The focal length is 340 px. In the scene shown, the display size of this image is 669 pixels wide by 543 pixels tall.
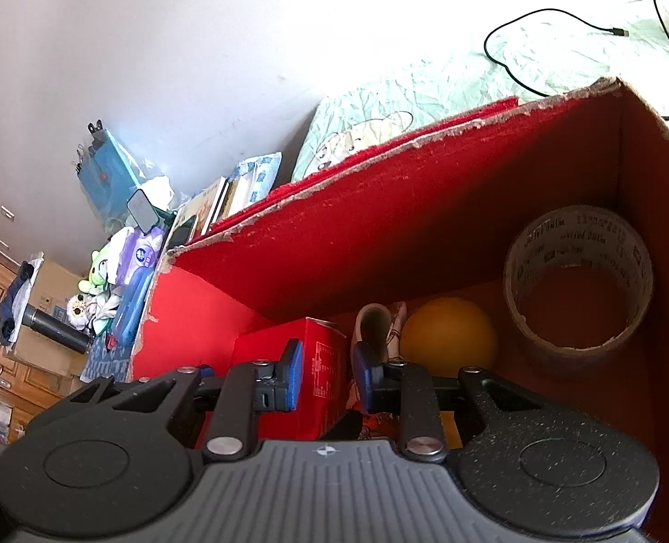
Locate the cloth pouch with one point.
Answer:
[379, 328]

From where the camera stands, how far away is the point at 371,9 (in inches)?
15.18

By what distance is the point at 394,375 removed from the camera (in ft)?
0.319

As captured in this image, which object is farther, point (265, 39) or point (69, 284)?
point (69, 284)

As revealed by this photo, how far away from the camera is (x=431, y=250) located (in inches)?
7.70

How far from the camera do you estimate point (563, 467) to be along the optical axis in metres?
0.044

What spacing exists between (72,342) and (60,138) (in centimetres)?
54.4

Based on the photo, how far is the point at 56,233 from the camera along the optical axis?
3.436 ft

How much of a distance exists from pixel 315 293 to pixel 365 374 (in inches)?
6.17

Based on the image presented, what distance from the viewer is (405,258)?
20.5 centimetres

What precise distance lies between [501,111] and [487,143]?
16 millimetres

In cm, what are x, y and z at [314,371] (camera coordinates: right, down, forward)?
(-1.2, 6.4, 21.1)

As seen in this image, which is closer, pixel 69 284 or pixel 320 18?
pixel 320 18

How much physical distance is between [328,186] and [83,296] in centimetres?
97.4

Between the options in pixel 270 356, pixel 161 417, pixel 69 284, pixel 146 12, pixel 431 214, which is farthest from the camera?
pixel 69 284

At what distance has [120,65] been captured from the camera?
47.7 centimetres

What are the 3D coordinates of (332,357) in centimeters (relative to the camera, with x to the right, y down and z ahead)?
(-0.1, 5.9, 23.0)

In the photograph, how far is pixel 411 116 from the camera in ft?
1.219
